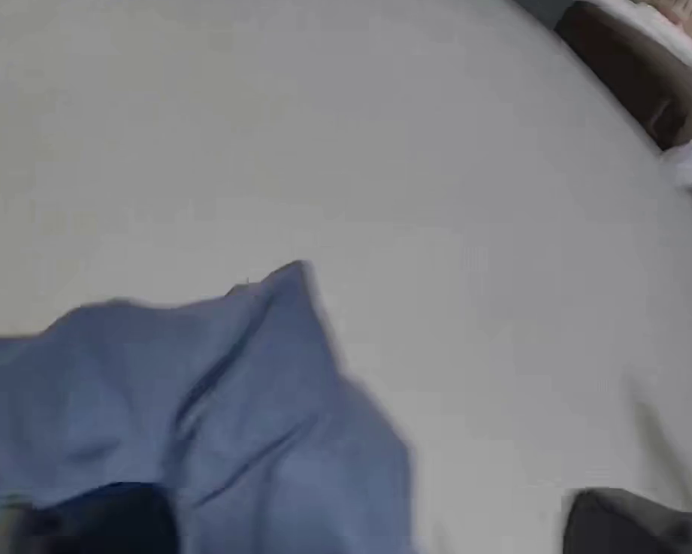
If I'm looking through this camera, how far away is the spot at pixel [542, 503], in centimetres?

17.8 centimetres

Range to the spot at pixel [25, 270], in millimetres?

169 millimetres

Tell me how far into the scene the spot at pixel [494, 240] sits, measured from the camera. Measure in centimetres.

27.2 centimetres

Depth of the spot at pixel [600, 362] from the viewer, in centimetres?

24.2 centimetres

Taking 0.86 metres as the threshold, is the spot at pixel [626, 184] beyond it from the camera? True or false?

false

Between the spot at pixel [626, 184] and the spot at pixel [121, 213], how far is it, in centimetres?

48.1 centimetres

